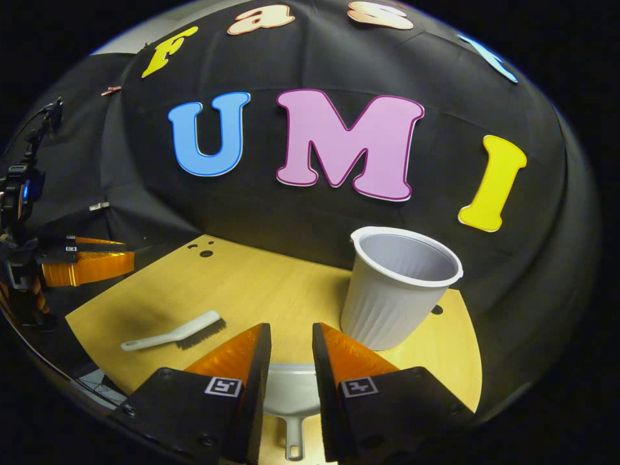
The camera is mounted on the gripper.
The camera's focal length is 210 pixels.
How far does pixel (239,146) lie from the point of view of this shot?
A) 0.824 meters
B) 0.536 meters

B) 0.536 meters

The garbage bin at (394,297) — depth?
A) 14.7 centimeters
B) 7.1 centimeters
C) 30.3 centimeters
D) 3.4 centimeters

C) 30.3 centimeters

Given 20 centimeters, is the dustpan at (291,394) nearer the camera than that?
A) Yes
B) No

B) No

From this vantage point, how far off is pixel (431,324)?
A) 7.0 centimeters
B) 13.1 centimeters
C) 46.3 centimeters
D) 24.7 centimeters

C) 46.3 centimeters

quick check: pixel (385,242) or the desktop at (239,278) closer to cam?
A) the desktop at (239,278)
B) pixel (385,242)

B) pixel (385,242)

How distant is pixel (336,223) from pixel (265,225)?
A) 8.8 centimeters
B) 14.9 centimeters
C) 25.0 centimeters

C) 25.0 centimeters

